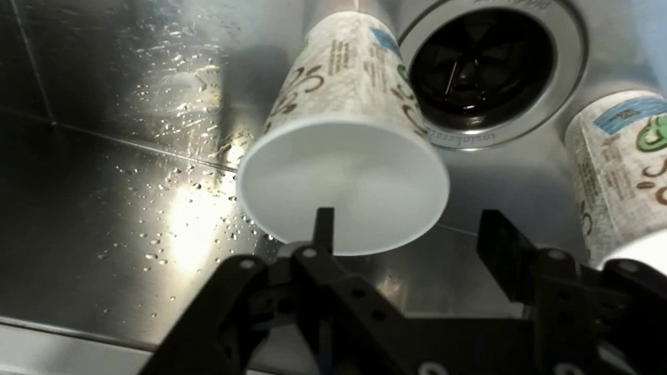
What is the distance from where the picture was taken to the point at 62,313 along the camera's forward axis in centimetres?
21.7

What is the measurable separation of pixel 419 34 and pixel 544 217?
0.197m

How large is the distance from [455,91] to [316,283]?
228 millimetres

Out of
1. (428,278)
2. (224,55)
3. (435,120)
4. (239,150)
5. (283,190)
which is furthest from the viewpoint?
(428,278)

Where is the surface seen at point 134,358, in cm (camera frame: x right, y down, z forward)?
(-11.2, 9.4, 21.2)

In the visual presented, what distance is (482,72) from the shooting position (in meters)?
0.274

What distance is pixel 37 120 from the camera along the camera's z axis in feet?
0.952

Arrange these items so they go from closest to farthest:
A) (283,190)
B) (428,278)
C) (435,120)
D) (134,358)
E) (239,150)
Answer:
(283,190)
(134,358)
(435,120)
(239,150)
(428,278)

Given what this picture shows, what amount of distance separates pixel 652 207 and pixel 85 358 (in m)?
0.291

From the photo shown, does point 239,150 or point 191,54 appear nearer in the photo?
point 191,54

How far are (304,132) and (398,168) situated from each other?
0.044 metres

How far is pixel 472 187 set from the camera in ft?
1.022

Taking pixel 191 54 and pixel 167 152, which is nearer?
pixel 191 54

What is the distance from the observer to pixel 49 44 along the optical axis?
25.0 cm

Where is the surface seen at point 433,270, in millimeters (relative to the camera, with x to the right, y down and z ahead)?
(92, 78, 364)

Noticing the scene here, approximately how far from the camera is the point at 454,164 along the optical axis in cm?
29.8

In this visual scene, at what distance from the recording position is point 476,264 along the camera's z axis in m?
0.359

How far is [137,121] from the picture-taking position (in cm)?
29.1

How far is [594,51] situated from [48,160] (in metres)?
0.377

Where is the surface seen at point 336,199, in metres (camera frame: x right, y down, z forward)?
(0.000, 0.005, 0.186)

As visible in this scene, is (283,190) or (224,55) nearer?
(283,190)

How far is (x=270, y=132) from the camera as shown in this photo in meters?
0.142
